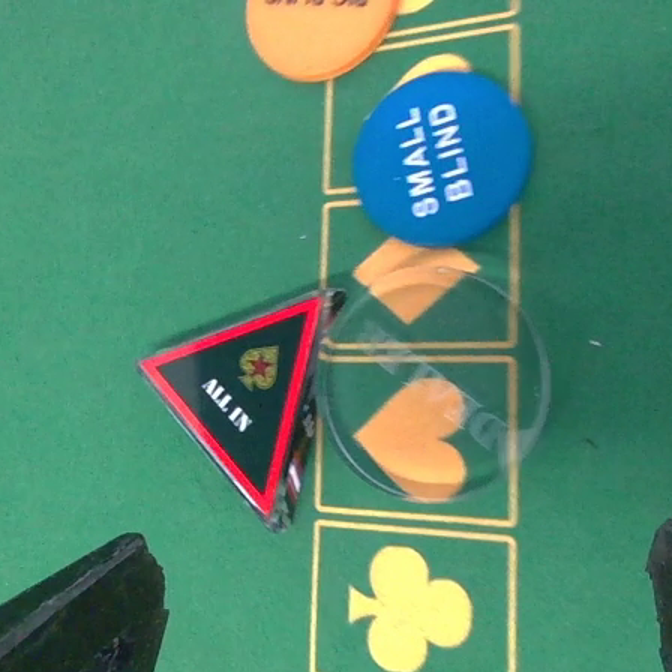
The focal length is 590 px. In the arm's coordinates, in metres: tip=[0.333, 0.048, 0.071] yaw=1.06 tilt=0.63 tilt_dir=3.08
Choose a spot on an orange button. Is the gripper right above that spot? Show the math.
Orange button: at (309, 41)
Going straight down, the gripper lands at: (477, 512)
Offset right in the image: about -0.047 m
Offset up in the image: about 0.137 m
Image right, in the arm's axes = (cos(yaw), sin(yaw)) = (cos(1.06), sin(1.06)) = (0.489, 0.872)
Image up, in the arm's axes = (-sin(yaw), cos(yaw)) = (-0.872, 0.489)
Move = offset right * image right + offset up * image up = -0.047 * (0.489, 0.872) + 0.137 * (-0.872, 0.489) = (-0.142, 0.026) m
Target = tip + move = (0.333, 0.048) + (-0.142, 0.026) = (0.191, 0.074) m
Distance to move = sqrt((-0.142)^2 + 0.026^2) = 0.144 m
Lined up (within 0.02 m)? 0.144 >= 0.02, so no
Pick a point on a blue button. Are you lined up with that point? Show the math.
Blue button: at (443, 149)
Going straight down, the gripper lands at: (477, 512)
Offset right in the image: about -0.007 m
Offset up in the image: about 0.096 m
Image right, in the arm's axes = (cos(yaw), sin(yaw)) = (cos(1.06), sin(1.06)) = (0.489, 0.872)
Image up, in the arm's axes = (-sin(yaw), cos(yaw)) = (-0.872, 0.489)
Move = offset right * image right + offset up * image up = -0.007 * (0.489, 0.872) + 0.096 * (-0.872, 0.489) = (-0.087, 0.041) m
Target = tip + move = (0.333, 0.048) + (-0.087, 0.041) = (0.246, 0.089) m
Distance to move = sqrt((-0.087)^2 + 0.041^2) = 0.096 m
Lined up (within 0.02 m)? 0.096 >= 0.02, so no
